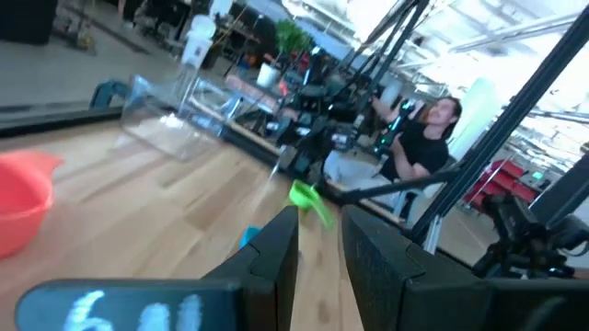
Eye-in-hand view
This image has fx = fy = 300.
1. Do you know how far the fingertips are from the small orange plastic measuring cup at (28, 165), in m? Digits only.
0.327
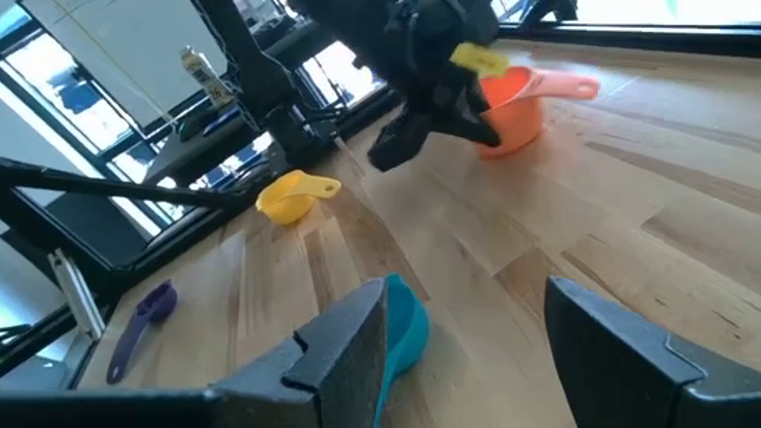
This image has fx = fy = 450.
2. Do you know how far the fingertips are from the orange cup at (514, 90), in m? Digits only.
0.360
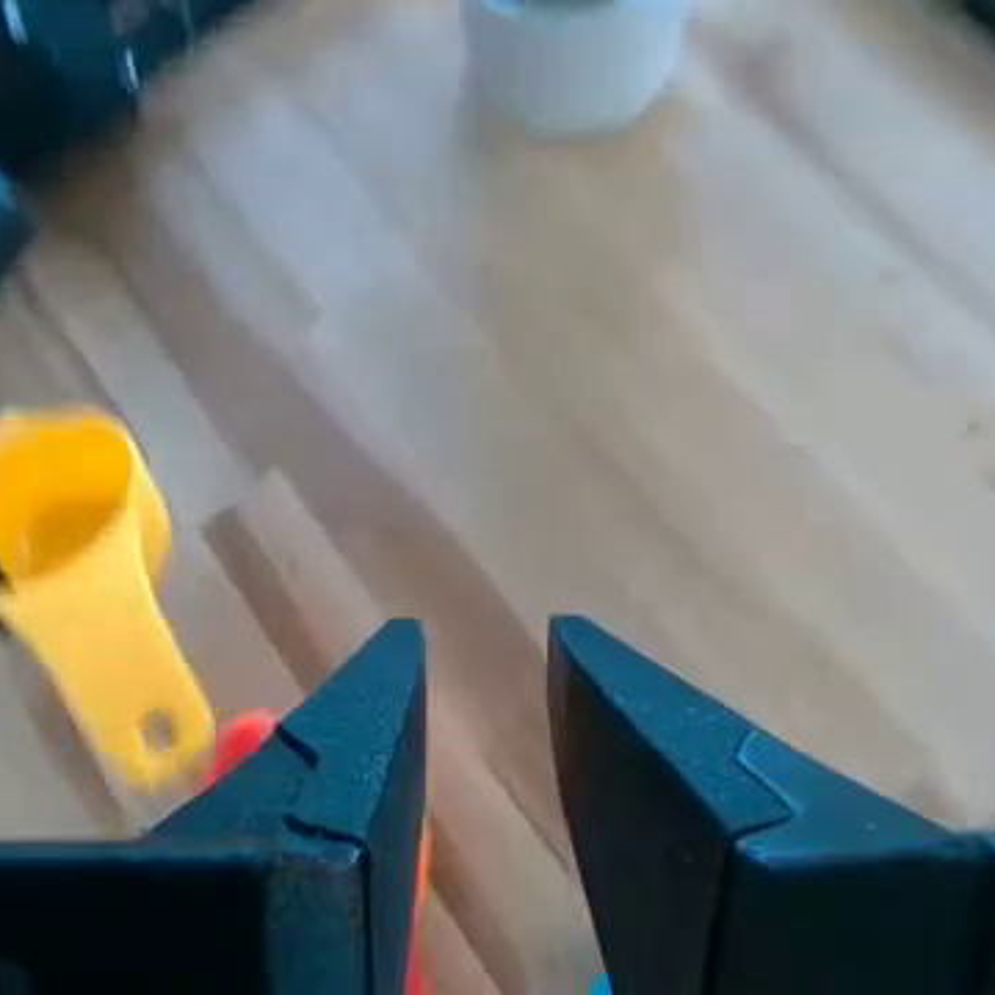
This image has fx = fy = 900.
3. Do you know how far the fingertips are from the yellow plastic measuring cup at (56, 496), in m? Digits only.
0.253
